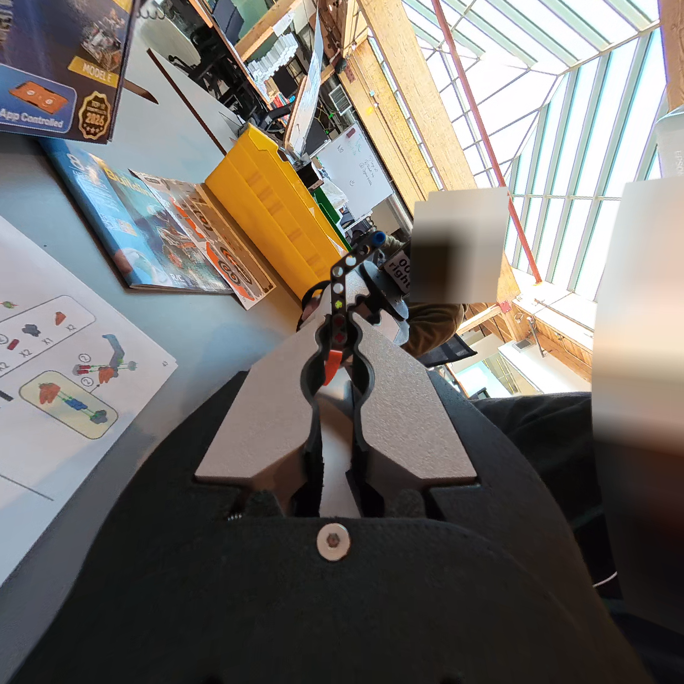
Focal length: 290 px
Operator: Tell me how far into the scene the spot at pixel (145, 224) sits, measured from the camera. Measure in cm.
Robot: 24.1 cm.
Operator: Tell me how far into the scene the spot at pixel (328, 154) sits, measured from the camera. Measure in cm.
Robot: 343.2 cm.
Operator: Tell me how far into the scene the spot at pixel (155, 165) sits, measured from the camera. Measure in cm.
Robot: 32.1 cm.
